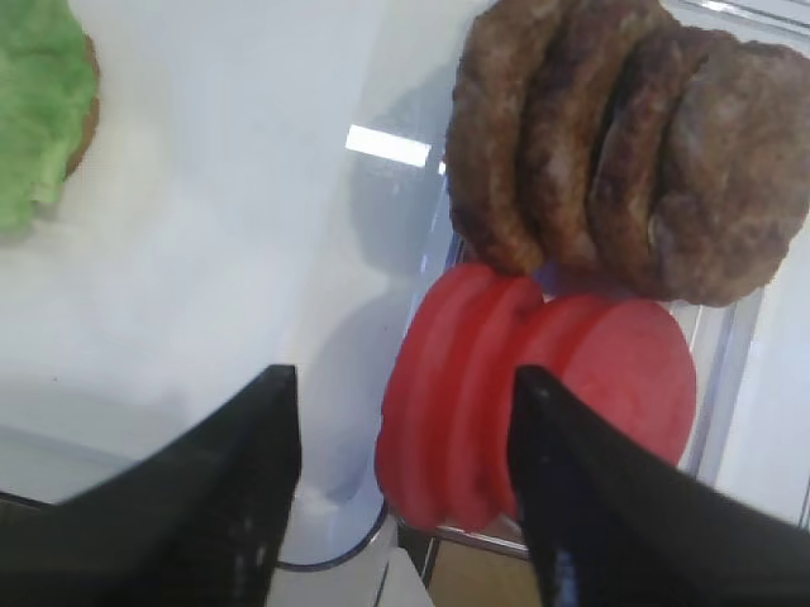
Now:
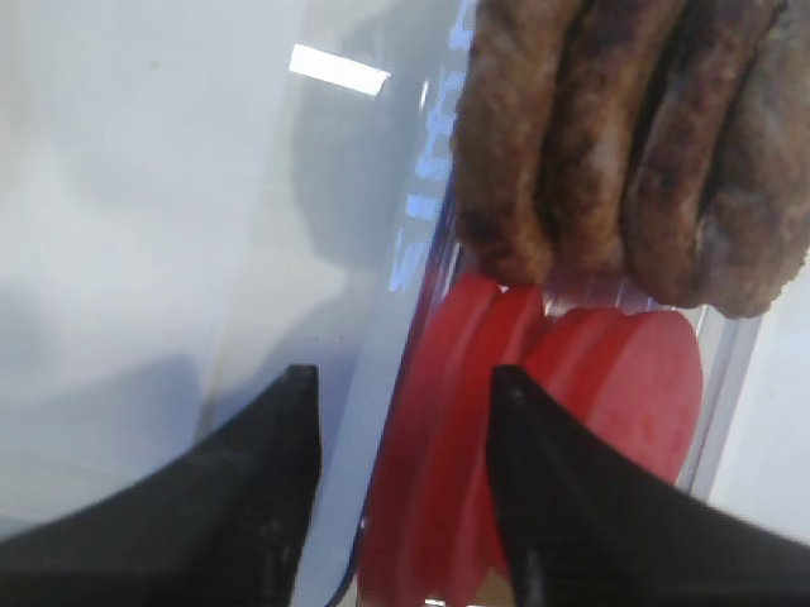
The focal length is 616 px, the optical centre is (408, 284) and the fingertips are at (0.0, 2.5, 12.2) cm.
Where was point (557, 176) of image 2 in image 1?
[528, 185]
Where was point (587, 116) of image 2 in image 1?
[542, 139]
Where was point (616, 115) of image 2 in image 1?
[566, 138]
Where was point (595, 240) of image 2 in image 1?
[565, 235]
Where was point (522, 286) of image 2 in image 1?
[513, 275]
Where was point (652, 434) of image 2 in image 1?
[642, 408]
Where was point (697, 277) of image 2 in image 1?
[659, 267]
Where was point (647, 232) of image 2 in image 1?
[606, 227]
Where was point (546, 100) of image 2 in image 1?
[509, 128]
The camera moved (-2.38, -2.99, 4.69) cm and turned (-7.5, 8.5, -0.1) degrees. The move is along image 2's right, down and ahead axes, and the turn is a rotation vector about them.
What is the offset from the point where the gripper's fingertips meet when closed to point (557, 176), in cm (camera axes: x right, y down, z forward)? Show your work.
In image 1: (528, 185)
Lens distortion: small
Without the rotation = (528, 185) rotated by (7.5, -8.5, 0.1) degrees = (437, 103)
Disparity in x = 437 − 557 = -120 px
Pixels from centre = 437 − 408 = 29 px
Depth = (focal length × move right − pixels from centre × move ahead) / disparity = (616 × (-2.38) − 29 × 4.69) / (-120) = (-1466.08 − 136.01) / (-120) = -1602.09 / (-120) = 13.4 cm
Right of the camera = (x − centre x) × depth / focal length = (557 − 408) × 13.4 / 616 = 3.2 cm
Down from the camera = (y − centre y) × depth / focal length = (176 − 284) × 13.4 / 616 = -2.3 cm
Offset = (right, down, depth) − fingertips = (3.2, -2.3, 13.4) − (0.0, 2.5, 12.2) = (3.2, -4.8, 1.2) cm
If I closed now, would that point be between the fingertips? no
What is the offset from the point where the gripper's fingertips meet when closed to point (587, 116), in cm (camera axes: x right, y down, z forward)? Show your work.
In image 1: (542, 139)
Lens distortion: small
Without the rotation = (542, 139) rotated by (7.5, -8.5, 0.1) degrees = (452, 55)
Disparity in x = 452 − 587 = -135 px
Pixels from centre = 452 − 408 = 44 px
Depth = (focal length × move right − pixels from centre × move ahead) / disparity = (616 × (-2.38) − 44 × 4.69) / (-135) = (-1466.08 − 206.36) / (-135) = -1672.44 / (-135) = 12.4 cm
Right of the camera = (x − centre x) × depth / focal length = (587 − 408) × 12.4 / 616 = 3.6 cm
Down from the camera = (y − centre y) × depth / focal length = (116 − 284) × 12.4 / 616 = -3.4 cm
Offset = (right, down, depth) − fingertips = (3.6, -3.4, 12.4) − (0.0, 2.5, 12.2) = (3.6, -5.9, 0.2) cm
If I closed now, would that point be between the fingertips? no
